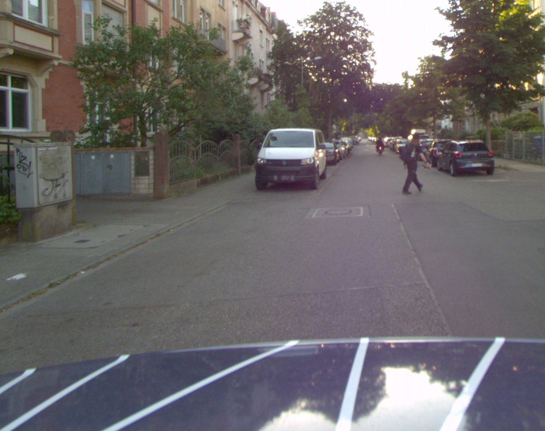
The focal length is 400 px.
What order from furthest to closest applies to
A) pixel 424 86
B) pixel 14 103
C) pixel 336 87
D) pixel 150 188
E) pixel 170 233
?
pixel 336 87 > pixel 424 86 > pixel 14 103 > pixel 150 188 > pixel 170 233

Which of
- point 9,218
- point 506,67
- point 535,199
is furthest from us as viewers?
point 506,67

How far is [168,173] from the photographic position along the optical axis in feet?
40.2

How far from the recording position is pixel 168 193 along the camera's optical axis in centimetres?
1180

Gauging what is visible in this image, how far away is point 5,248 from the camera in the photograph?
281 inches

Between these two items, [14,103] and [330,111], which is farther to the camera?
[330,111]

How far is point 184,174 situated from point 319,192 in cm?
421

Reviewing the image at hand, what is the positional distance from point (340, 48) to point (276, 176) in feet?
95.3

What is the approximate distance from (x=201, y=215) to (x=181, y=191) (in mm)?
3144

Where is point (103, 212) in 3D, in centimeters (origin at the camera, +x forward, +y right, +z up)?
(1056, -371, 19)

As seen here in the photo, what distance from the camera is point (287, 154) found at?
1238cm

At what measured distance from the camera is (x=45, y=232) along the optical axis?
24.2 feet

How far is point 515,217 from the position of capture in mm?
7243

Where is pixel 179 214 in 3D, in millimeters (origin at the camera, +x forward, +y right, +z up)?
(9953, -1962, 93)

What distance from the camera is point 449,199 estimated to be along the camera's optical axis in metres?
9.71

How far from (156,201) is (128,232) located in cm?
318

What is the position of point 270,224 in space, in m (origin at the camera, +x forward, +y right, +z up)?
(8.34, 0.05, -0.14)

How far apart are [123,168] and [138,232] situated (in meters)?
3.83

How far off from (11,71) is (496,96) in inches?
712

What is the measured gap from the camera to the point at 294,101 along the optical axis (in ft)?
133

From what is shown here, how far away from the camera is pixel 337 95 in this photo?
3721 cm

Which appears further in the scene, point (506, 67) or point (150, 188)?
point (506, 67)

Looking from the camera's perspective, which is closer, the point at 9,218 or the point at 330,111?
the point at 9,218
